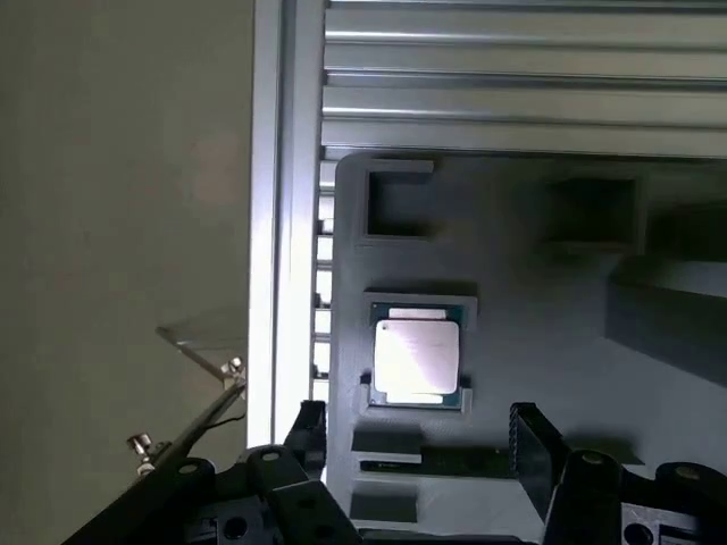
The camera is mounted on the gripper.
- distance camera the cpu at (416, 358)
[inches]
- 8.7 inches.
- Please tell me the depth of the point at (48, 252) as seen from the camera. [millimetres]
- 1104 millimetres.
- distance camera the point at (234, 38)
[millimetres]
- 1059 millimetres.
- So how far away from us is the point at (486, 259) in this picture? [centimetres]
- 22.9 centimetres.
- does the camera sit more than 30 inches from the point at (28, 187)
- Yes.
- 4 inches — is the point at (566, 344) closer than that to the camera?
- No.
